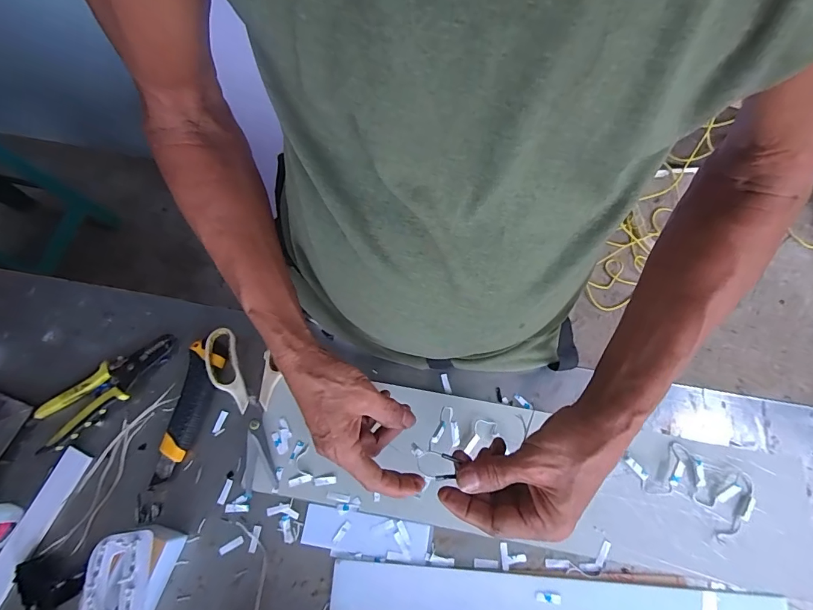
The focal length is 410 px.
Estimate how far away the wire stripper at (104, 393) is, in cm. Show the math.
Edges: (40, 449), (167, 359)
Physical size across the view: about 18.1 cm
Size in pixels = sqrt((167 - 40)^2 + (449 - 359)^2) = 156 px
Depth = focal length * physical size / size in pixels = 410 * 18.1 / 156 = 47.6 cm
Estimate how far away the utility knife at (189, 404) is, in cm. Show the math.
Edges: (201, 340), (156, 485)
Physical size across the view: about 17.5 cm
Size in pixels = sqrt((201 - 156)^2 + (485 - 340)^2) = 152 px
Depth = focal length * physical size / size in pixels = 410 * 17.5 / 152 = 47.2 cm
